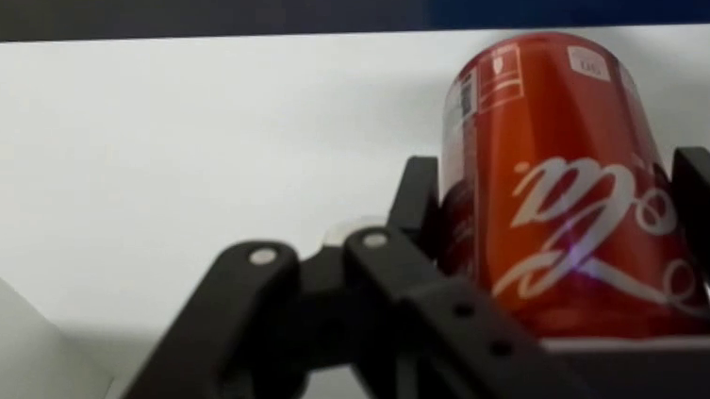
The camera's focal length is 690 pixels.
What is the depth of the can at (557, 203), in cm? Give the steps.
Actual span ≈ 5.0 cm
Opposite edges: (446, 241), (662, 169)
Span in the image = √((662 − 446)² + (241 − 169)²) = 228 px
Depth = focal length × actual span / span in the image = 690 × 5.0 / 228 = 15.1 cm
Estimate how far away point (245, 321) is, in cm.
10.0
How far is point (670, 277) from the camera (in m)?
0.128
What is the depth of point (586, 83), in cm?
16.4
